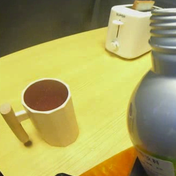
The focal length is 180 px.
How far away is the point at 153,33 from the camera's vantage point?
7.3 centimetres

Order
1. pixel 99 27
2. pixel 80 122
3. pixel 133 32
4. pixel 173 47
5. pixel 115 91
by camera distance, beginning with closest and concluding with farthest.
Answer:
pixel 173 47
pixel 80 122
pixel 115 91
pixel 133 32
pixel 99 27

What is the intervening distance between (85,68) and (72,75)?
0.052m

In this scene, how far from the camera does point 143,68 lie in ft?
1.704

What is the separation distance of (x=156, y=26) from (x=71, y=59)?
523 millimetres

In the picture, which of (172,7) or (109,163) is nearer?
(109,163)

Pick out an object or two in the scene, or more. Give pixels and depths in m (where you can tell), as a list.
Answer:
- wooden peg handle (15, 124)
- round wooden tabletop (95, 74): 0.500 m
- white toaster (128, 32): 0.495 m

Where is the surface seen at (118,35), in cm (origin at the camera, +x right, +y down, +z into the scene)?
(8.6, -18.4, 52.5)

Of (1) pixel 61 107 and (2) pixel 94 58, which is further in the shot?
(2) pixel 94 58

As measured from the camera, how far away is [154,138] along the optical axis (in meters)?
0.075

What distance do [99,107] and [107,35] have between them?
300 mm

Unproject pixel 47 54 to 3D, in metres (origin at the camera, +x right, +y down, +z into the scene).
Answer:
(-0.161, -0.128, 0.629)

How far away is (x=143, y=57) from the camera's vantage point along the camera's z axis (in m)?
0.577

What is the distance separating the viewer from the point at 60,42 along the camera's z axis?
719mm

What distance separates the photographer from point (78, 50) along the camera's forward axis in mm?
635

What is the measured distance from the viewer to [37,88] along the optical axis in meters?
0.320

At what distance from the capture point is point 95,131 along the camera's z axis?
0.334 m

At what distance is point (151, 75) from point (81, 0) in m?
1.111
